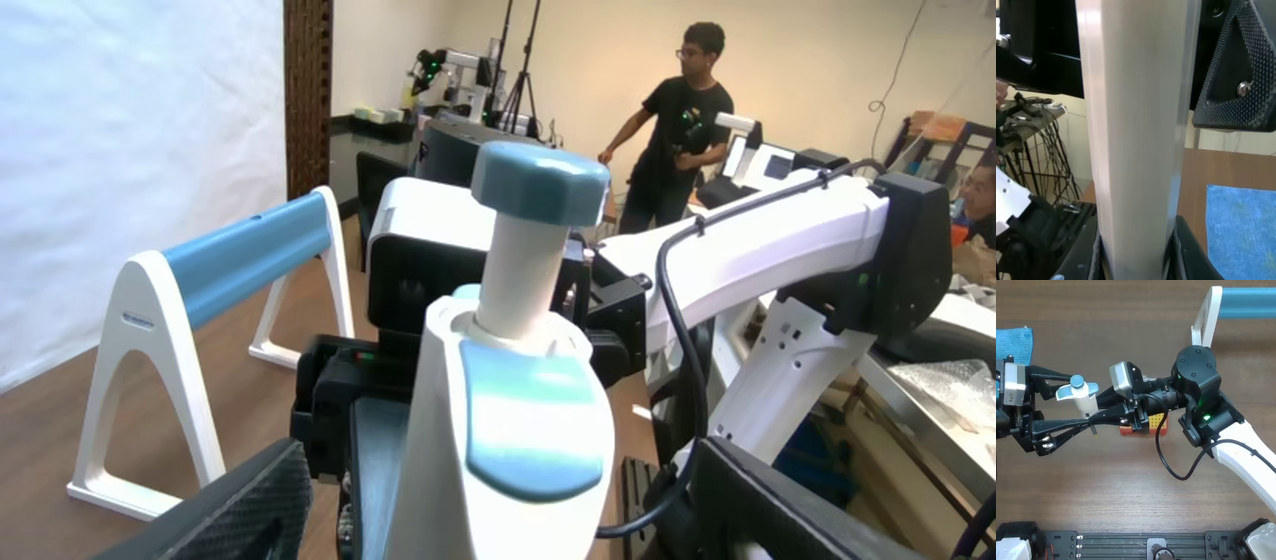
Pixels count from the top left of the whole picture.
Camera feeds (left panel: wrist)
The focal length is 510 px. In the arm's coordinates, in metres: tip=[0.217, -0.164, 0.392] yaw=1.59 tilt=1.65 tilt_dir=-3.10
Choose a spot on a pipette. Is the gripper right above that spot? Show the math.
Pipette: pixel (514, 388)
Where the gripper would land: (489, 469)
Gap right in the image ≈ -0.002 m
Gap up in the image ≈ -0.013 m, after correcting for the viewing angle (in raw pixels, the point is above the landing spot)
Image right, in the arm's axes = (cos(yaw), sin(yaw)) = (cos(1.59), sin(1.59)) = (-0.019, 1.000)
Image up, in the arm's axes = (-sin(yaw), cos(yaw)) = (-1.000, -0.019)
Move = gap right × image right + gap up × image up = -0.002 × (-0.019, 1.000) + (-0.013) × (-1.000, -0.019) = (0.013, -0.002) m
Goal = tip + move = (0.217, -0.164) + (0.013, -0.002) = (0.230, -0.166) m
Distance to move = √(0.013² + (-0.002)²) = 0.013 m
Lined up (within 0.02 m)? 0.013 < 0.02, so yes
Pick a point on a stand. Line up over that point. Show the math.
Stand: pixel (219, 296)
Where the gripper would land: (489, 469)
Gap right in the image ≈ -0.233 m
Gap up in the image ≈ 0.328 m
Image right, in the arm's axes = (cos(yaw), sin(yaw)) = (cos(1.59), sin(1.59)) = (-0.019, 1.000)
Image up, in the arm's axes = (-sin(yaw), cos(yaw)) = (-1.000, -0.019)
Move = gap right × image right + gap up × image up = -0.233 × (-0.019, 1.000) + 0.328 × (-1.000, -0.019) = (-0.324, -0.239) m
Goal = tip + move = (0.217, -0.164) + (-0.324, -0.239) = (-0.107, -0.403) m
Distance to move = √((-0.324)² + (-0.239)²) = 0.403 m
Lined up to begin with (within 0.02 m)? 0.403 ≥ 0.02, so no
